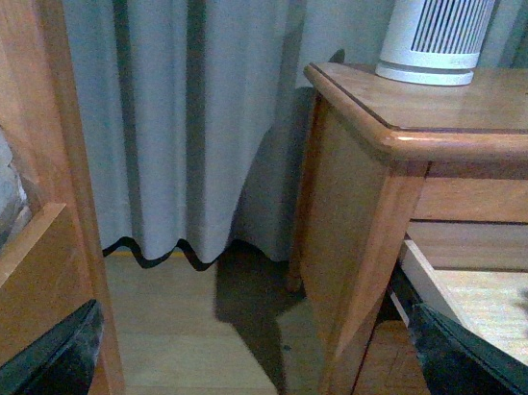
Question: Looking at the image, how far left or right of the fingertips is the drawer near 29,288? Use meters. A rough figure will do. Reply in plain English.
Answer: The left/right gap between the gripper fingers and the drawer near 29,288 measures 0.18 meters to the left.

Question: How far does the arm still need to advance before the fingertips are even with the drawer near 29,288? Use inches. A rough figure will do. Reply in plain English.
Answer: Ignoring sideways offset, the drawer near 29,288 is ahead of the fingertips along the gripper's axis by 7 inches.

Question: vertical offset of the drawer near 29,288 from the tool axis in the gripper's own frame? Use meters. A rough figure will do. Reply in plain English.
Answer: In the gripper's own frame, the vertical correction needed to align with the drawer near 29,288 is 0.14 meters down.

